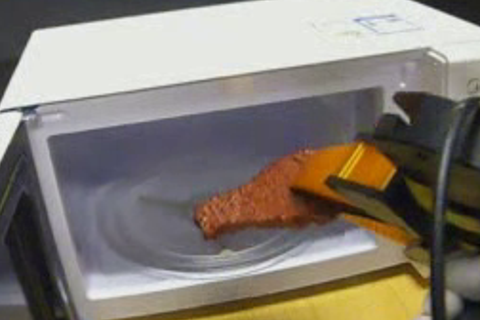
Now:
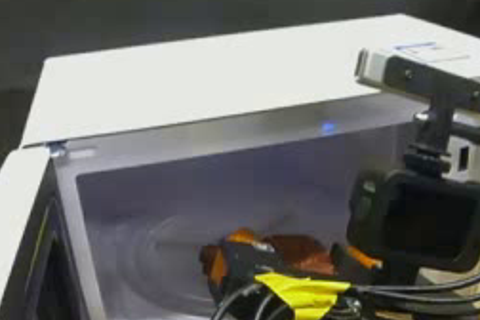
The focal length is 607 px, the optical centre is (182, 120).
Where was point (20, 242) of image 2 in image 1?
out of view
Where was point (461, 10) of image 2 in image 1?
out of view
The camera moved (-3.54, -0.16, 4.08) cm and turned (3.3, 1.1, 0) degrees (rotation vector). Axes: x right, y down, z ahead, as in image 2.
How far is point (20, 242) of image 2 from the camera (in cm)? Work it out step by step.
Same point in image 1: out of view, so can't triangulate
Estimated depth ≈ 26.3 cm
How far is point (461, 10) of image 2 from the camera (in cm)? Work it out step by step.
Same point in image 1: out of view, so can't triangulate
Estimated depth ≈ 83.9 cm
